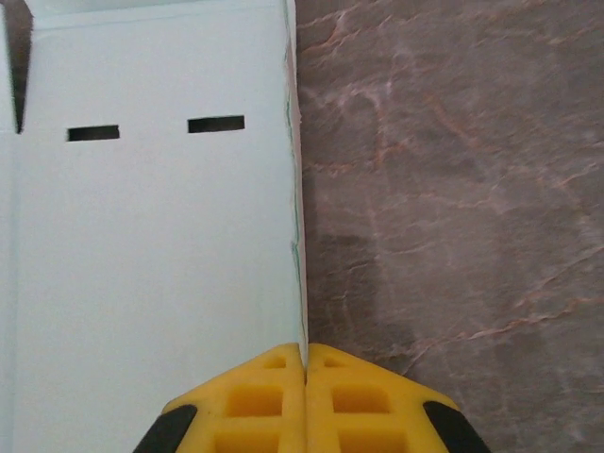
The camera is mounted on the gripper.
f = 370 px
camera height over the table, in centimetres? 12.7 cm.
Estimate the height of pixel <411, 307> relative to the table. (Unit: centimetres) 0.0 cm.
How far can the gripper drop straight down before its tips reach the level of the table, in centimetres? 3.1 cm.
